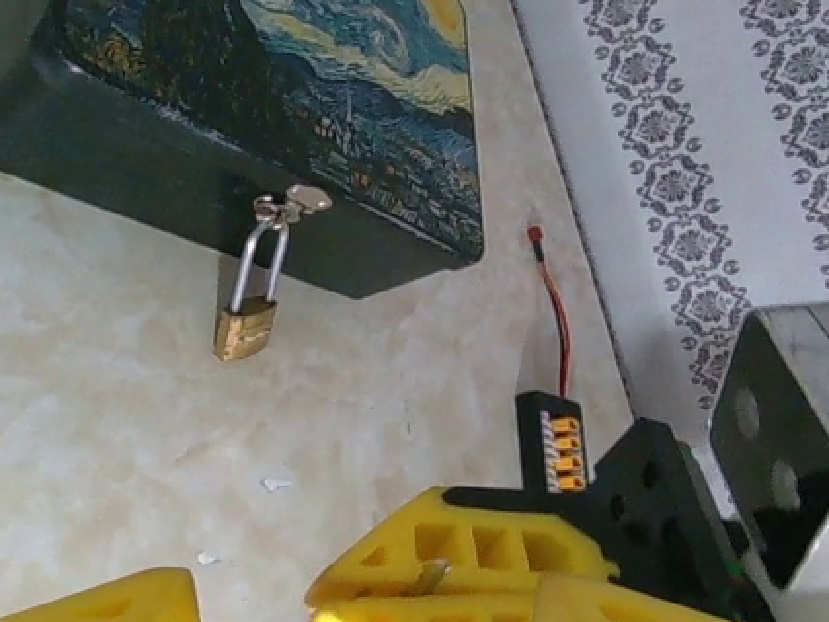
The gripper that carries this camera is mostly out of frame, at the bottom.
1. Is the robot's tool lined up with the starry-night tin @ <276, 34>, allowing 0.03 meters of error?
Nope.
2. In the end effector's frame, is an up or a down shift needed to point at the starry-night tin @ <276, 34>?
Up.
